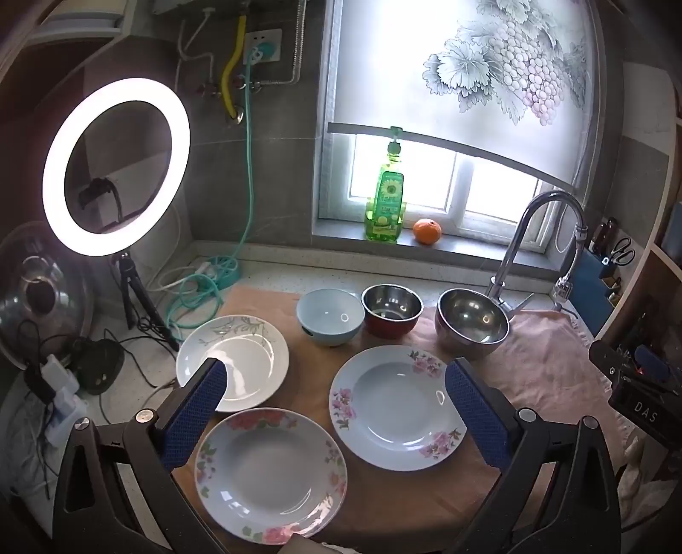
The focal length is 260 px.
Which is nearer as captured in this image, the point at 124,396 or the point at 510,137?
the point at 124,396

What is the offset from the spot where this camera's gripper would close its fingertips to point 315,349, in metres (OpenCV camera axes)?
(-0.034, 0.075, 0.291)

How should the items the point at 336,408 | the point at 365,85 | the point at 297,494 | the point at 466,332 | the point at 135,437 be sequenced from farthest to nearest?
the point at 365,85
the point at 466,332
the point at 336,408
the point at 297,494
the point at 135,437

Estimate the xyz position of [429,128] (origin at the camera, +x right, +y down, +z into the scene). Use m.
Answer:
(0.224, -0.371, 0.525)

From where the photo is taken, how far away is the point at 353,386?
0.350 metres

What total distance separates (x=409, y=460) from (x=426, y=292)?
17.41 inches

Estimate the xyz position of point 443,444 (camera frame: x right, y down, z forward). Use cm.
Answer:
(13.9, 21.1, 27.3)

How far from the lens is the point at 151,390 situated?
34.1 centimetres

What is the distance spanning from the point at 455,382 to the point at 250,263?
2.165 feet

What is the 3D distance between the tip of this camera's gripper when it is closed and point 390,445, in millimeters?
243

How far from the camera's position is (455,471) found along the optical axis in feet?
0.835

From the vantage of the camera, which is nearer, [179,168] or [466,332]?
[179,168]

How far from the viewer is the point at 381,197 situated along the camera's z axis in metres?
0.570

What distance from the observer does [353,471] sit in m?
0.264

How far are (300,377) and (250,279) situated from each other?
1.080 feet

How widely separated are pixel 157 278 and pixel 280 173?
388mm

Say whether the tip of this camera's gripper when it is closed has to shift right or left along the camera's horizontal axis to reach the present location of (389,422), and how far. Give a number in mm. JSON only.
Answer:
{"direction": "right", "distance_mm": 73}

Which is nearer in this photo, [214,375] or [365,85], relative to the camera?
[214,375]

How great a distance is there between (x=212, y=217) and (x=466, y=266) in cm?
70.6

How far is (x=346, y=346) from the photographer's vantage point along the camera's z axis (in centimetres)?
43.2

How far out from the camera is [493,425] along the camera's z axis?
6.2 cm

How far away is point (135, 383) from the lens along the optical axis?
0.344m

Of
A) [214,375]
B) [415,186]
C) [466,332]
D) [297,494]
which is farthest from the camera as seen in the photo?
[415,186]

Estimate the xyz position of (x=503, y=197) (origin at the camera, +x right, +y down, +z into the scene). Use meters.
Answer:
(0.553, -0.282, 0.708)

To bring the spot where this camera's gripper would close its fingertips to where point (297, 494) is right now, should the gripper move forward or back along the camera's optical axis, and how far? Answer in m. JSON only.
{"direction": "forward", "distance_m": 0.102}

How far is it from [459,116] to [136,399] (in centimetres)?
90.3

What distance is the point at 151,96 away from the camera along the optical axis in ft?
0.724
